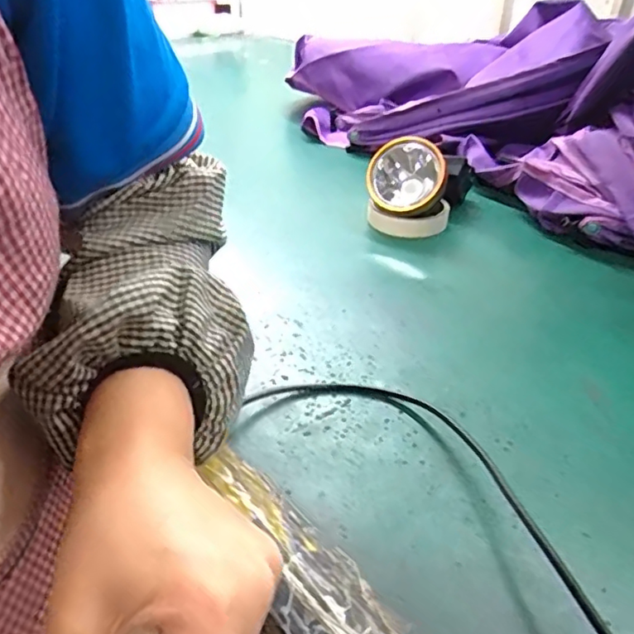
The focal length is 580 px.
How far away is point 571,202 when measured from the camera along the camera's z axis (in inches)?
24.44

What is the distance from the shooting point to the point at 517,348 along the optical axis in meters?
0.453

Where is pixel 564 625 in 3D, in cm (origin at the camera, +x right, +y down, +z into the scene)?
(11.1, 13.9, 26.9)

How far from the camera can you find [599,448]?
1.204 ft

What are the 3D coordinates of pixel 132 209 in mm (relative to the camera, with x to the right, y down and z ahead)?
(-100, -58, 311)

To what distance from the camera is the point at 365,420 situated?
0.383m

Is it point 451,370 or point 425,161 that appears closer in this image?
point 451,370

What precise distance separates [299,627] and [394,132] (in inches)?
27.59

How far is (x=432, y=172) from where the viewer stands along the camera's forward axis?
599 millimetres

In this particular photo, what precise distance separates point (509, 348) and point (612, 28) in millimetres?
653

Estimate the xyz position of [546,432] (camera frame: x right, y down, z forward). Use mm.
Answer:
(147, 74, 380)

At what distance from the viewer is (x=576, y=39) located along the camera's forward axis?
82.6 cm

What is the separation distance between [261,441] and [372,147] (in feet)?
1.823

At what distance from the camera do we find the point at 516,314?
1.614 feet

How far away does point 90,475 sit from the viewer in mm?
222

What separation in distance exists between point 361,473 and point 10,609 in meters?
0.196

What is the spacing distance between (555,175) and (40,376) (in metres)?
0.582

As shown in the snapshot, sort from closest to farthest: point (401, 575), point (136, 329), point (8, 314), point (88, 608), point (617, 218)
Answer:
point (88, 608) → point (8, 314) → point (136, 329) → point (401, 575) → point (617, 218)

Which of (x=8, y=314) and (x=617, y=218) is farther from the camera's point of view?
(x=617, y=218)

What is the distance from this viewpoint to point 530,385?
41.7 cm

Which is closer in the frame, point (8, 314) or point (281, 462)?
point (8, 314)

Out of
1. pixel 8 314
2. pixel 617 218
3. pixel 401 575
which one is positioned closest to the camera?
pixel 8 314

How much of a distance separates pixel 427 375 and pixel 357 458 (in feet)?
0.319
